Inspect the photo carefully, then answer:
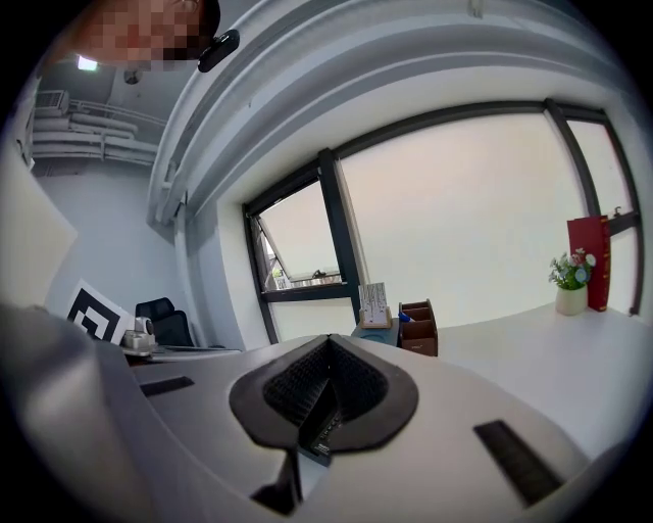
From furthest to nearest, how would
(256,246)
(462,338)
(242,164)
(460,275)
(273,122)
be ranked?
(256,246)
(242,164)
(273,122)
(460,275)
(462,338)

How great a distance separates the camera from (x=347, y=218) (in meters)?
0.847

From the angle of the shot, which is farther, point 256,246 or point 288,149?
point 256,246

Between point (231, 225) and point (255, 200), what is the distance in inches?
11.87

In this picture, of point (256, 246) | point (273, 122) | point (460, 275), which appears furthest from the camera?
point (256, 246)

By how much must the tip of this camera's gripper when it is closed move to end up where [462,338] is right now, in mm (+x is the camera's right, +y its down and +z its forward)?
(403, 182, 240)

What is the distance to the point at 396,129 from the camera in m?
0.682

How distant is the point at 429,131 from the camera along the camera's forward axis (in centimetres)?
64.0

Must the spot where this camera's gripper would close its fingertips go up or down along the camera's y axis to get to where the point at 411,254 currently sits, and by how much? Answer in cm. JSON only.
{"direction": "up", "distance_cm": 8.0}

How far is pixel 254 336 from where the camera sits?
1.138 meters

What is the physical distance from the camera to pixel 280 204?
120.7cm

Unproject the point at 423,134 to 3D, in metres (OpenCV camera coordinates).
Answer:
(0.539, -0.721, 0.658)

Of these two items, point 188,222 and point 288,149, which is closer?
point 288,149

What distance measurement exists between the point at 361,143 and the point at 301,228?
2.405 ft

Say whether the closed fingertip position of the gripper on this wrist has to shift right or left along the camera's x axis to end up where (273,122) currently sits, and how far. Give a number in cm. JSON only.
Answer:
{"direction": "left", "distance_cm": 33.7}

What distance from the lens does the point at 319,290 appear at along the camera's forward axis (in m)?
0.982

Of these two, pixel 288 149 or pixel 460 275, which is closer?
pixel 460 275

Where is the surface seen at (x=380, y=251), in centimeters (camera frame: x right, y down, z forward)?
(28.5, -4.6, 85.4)

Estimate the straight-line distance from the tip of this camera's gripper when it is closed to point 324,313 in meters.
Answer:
1.010

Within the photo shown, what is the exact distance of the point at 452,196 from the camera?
0.641 meters

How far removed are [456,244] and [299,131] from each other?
997 millimetres

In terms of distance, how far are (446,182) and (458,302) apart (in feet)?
2.102

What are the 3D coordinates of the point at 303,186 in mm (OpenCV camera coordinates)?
(-181, -506, 995)

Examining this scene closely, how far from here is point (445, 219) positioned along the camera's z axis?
67.3 centimetres

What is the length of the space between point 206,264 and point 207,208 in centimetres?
52.4

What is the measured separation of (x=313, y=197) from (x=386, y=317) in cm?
93.5

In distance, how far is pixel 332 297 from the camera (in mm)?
949
